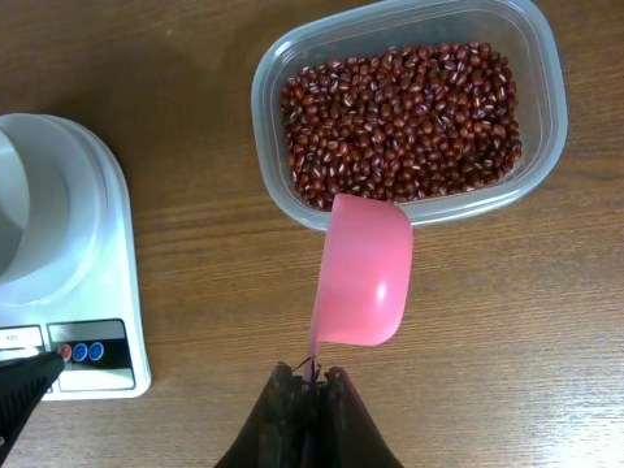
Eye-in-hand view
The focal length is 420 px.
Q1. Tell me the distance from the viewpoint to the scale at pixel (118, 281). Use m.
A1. 0.314 metres.

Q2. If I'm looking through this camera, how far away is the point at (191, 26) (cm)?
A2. 33.2 centimetres.

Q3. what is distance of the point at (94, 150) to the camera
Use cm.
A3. 31.8 centimetres.

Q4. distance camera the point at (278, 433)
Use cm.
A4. 6.3 centimetres.

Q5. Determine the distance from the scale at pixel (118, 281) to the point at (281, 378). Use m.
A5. 0.268 metres.

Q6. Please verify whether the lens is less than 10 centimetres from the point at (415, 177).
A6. Nope.

